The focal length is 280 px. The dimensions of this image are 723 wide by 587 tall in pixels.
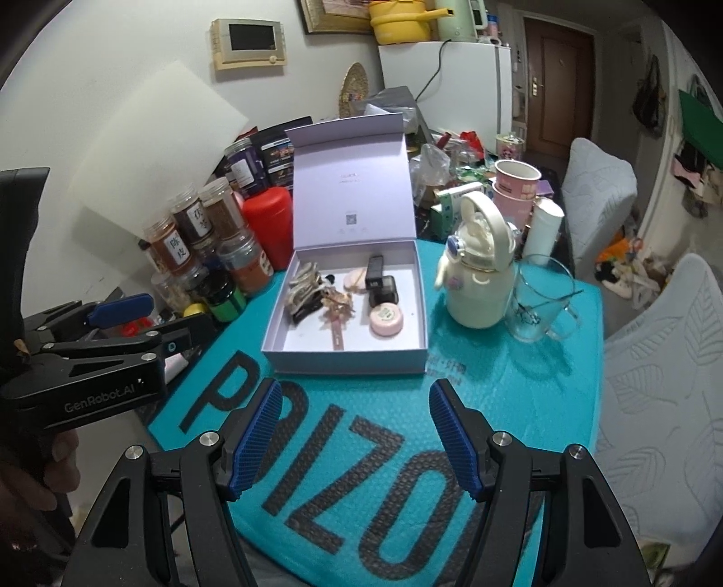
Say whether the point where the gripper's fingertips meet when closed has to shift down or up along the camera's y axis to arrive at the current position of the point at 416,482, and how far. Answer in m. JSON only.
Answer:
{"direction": "down", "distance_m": 0.165}

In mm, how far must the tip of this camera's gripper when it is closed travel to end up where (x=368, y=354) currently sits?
212

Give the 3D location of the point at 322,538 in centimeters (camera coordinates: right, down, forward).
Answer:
(-3.8, 26.4, 23.5)

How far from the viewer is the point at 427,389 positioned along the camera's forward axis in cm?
34.6

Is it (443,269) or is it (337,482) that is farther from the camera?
(443,269)

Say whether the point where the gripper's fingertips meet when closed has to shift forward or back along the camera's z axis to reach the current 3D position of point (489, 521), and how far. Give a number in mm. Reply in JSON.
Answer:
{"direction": "back", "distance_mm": 86}

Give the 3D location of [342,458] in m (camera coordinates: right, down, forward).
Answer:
(-0.016, 0.183, 0.304)

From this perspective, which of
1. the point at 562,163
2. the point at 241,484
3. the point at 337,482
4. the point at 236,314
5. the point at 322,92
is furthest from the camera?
the point at 562,163

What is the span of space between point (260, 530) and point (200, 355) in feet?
1.057

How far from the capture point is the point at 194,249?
1.489ft

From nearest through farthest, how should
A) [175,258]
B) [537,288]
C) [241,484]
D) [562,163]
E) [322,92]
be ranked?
[241,484], [537,288], [175,258], [322,92], [562,163]

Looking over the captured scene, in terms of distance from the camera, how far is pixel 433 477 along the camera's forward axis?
27.0cm

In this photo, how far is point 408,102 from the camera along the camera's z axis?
545 millimetres

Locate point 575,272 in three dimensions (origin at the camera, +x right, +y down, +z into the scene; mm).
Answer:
(494, -80, 478)

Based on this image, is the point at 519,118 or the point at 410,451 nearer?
the point at 410,451

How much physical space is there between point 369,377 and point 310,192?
0.350 metres

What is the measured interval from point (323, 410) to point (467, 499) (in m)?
0.217

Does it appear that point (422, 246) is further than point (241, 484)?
Yes

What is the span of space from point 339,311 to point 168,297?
1.232 feet

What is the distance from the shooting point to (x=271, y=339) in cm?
39.1

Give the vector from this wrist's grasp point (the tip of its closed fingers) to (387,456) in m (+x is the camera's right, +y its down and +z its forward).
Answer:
(0.037, 0.140, 0.169)

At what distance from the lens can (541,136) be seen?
254.2 cm

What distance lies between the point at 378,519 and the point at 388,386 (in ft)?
0.574

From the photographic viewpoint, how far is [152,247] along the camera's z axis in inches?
16.61

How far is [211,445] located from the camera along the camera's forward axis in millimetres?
70

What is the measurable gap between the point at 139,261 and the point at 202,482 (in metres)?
0.579

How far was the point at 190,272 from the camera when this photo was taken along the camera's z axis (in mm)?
451
